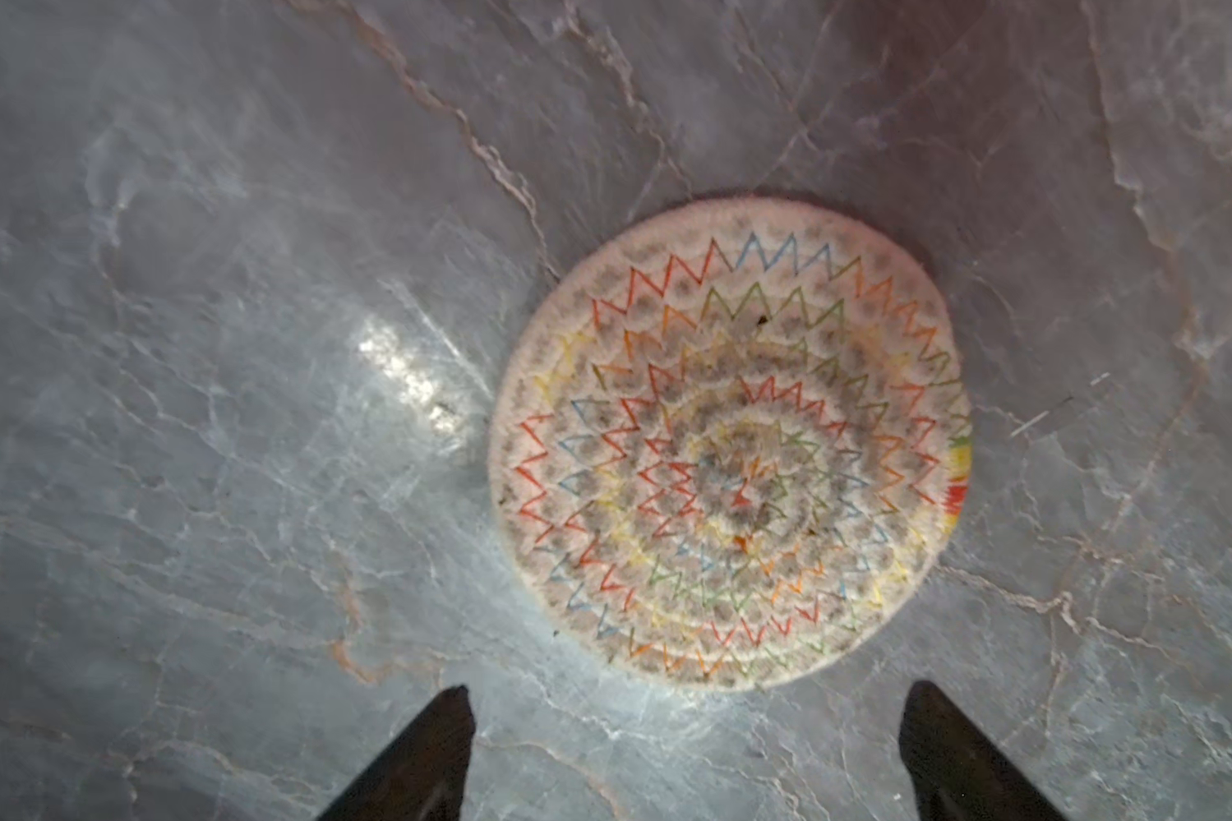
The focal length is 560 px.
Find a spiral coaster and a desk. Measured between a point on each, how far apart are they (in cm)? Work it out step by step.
Spiral coaster: at (728, 444), depth ≈ 11.8 cm
Desk: at (245, 339), depth ≈ 10.7 cm
Gap across the image ≈ 9.6 cm
Depth gap = 11.8 − 10.7 = 1.1 cm
Distance = √(gap across the image² + depth gap²) = √(9.6² + 1.1²) = 9.7 cm
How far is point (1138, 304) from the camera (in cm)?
12.3
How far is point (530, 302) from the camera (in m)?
0.11
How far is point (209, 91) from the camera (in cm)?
9.4
